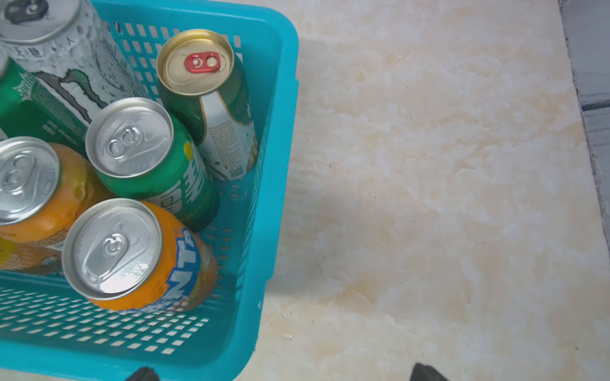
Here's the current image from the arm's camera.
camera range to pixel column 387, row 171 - 29.4 cm
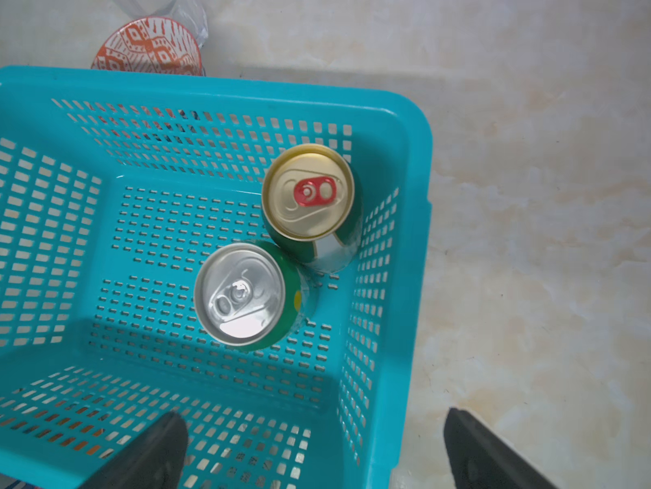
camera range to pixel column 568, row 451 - 22.1 cm
